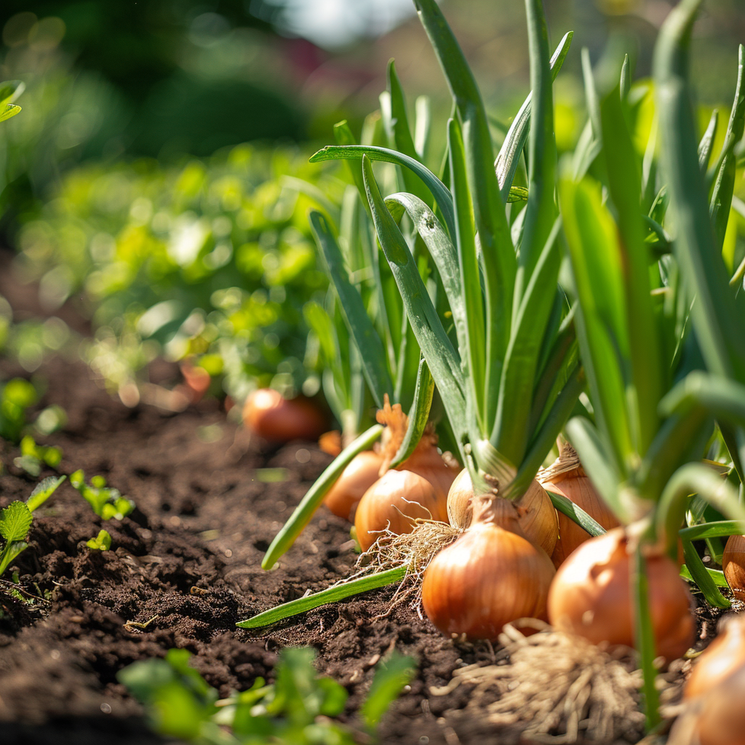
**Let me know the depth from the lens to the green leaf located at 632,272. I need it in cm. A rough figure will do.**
Around 56 cm.

